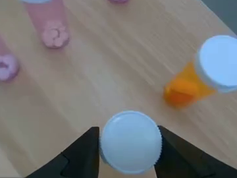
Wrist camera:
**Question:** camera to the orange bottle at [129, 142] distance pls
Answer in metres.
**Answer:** 0.088

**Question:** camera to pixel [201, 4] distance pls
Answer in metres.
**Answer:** 0.185

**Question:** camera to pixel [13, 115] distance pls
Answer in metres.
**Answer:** 0.145

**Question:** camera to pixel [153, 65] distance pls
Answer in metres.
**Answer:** 0.167

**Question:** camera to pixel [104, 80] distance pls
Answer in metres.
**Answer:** 0.159

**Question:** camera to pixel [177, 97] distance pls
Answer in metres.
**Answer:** 0.146

